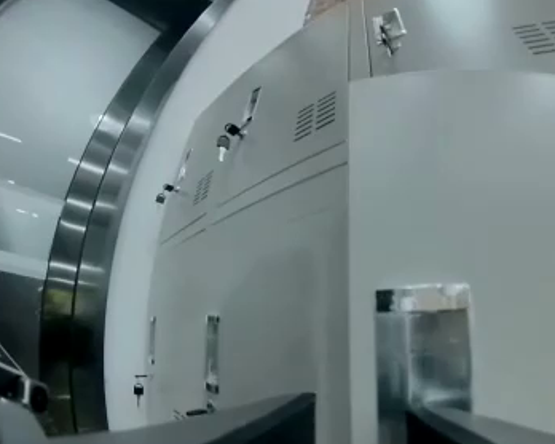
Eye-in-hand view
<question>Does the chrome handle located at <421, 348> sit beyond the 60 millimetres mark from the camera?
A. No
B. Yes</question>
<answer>B.</answer>
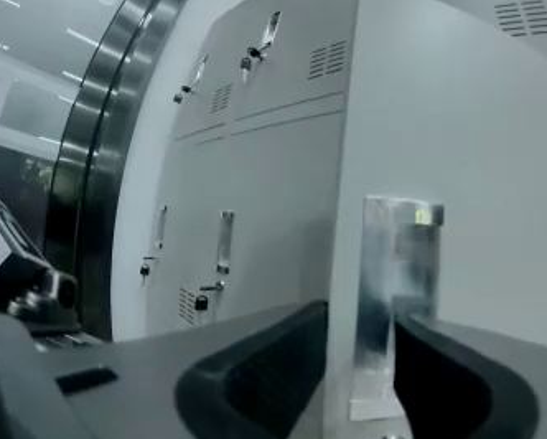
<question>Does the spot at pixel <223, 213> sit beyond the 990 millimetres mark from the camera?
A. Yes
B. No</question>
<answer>B.</answer>
